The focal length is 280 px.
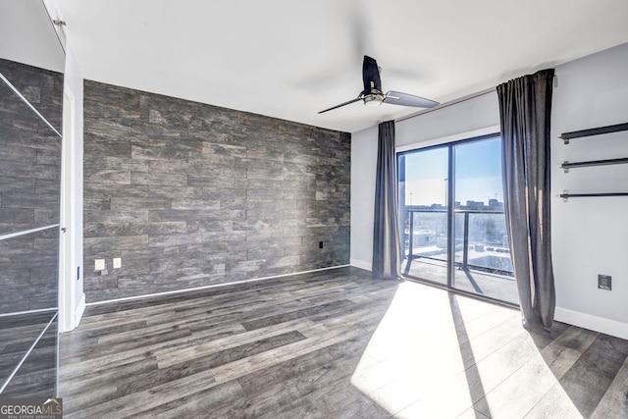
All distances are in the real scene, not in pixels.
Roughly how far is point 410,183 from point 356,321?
250 centimetres

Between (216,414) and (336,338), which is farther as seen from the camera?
(336,338)

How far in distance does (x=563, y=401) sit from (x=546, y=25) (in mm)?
2611

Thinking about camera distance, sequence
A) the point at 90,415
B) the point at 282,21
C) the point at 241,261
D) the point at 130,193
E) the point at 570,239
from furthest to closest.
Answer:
the point at 241,261 > the point at 130,193 > the point at 570,239 > the point at 282,21 > the point at 90,415

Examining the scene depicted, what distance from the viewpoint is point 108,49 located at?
2.51 m

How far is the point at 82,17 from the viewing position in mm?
2088

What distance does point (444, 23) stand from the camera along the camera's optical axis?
2.13 metres

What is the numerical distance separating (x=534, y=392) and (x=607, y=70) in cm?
283

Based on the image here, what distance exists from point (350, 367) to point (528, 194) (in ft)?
7.93

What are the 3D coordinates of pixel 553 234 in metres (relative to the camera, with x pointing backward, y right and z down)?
(-2.81, 2.42, 0.25)

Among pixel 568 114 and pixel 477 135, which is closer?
pixel 568 114

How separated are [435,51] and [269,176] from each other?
270cm

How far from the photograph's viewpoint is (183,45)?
2455 mm

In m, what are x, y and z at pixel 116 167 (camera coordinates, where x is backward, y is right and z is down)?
(-3.23, -2.30, -0.49)

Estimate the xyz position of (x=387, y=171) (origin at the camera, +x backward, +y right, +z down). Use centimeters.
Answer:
(-440, 115, -60)

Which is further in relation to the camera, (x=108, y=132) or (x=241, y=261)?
(x=241, y=261)

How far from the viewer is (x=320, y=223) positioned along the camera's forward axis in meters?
4.93

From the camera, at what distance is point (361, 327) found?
8.73 feet

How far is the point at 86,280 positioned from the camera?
3.12 m

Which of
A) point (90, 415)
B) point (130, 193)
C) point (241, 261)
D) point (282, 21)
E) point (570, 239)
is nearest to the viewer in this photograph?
point (90, 415)

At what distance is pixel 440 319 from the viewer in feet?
9.40

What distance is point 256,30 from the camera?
2.25 m

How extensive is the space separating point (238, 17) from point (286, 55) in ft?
1.98
